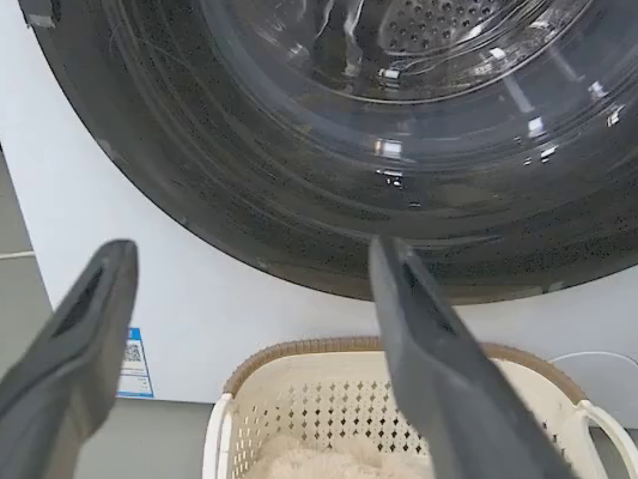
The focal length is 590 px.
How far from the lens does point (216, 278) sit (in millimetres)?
488

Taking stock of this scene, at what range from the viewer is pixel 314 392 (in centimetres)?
53.1

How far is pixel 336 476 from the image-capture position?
0.436 m

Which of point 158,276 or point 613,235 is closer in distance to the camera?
point 613,235

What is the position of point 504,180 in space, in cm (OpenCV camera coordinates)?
(12.4, -4.0, 40.7)

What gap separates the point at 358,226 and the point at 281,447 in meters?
0.227

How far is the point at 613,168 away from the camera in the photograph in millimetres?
388

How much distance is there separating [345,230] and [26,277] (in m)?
0.558

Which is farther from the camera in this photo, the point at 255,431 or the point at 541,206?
the point at 255,431

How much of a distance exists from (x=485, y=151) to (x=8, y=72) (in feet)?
1.085

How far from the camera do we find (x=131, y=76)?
35.1cm

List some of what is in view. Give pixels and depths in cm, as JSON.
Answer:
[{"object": "door", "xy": [178, 167], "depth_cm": 38.0}]

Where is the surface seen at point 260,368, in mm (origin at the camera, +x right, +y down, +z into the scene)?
(-50, 107, 491)

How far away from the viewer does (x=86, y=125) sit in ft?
1.190

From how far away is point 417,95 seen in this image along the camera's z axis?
0.437 m

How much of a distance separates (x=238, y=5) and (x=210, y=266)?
0.682ft

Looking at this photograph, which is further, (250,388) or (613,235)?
(250,388)

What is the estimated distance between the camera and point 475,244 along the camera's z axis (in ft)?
1.354
